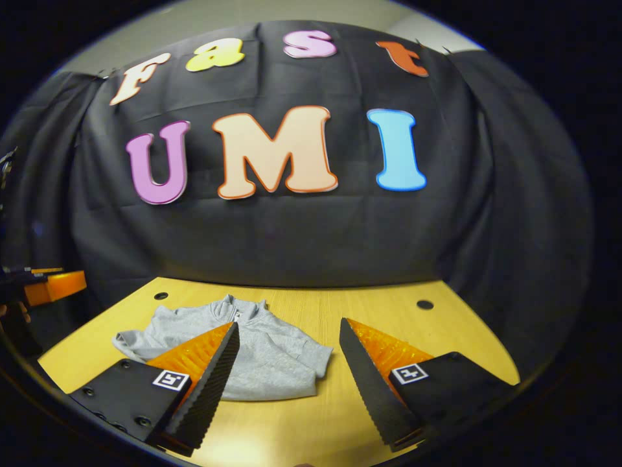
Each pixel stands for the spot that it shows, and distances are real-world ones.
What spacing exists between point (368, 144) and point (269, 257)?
51.0 centimetres

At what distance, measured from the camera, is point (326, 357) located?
0.322m

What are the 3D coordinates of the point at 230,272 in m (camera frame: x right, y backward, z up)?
(-0.276, -0.666, -0.151)

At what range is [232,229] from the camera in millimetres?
623

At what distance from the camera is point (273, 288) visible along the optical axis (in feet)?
2.216

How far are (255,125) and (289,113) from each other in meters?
0.111

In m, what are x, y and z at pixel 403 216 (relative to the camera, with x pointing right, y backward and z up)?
(0.291, -0.605, 0.062)

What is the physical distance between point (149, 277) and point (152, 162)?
0.523 metres

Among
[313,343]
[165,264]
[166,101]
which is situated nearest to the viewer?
[313,343]

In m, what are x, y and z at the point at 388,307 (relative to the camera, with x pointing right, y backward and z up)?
(0.231, -0.542, -0.238)

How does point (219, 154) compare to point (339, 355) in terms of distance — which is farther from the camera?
point (219, 154)

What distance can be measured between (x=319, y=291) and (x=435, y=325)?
0.383 metres

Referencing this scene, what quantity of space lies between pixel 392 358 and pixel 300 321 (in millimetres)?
455

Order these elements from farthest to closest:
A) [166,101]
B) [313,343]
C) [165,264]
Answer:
[165,264] → [166,101] → [313,343]

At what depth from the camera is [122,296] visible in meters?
0.610

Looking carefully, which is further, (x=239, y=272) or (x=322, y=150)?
(x=239, y=272)

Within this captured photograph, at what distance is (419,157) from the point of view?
564 millimetres

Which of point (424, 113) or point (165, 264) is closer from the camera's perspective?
point (424, 113)

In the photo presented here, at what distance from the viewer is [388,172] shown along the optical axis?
1.901 ft

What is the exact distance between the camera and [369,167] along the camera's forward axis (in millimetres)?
579

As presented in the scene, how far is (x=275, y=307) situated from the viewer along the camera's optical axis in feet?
1.835

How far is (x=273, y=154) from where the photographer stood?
1.856 ft

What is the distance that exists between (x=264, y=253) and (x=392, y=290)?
44.8cm
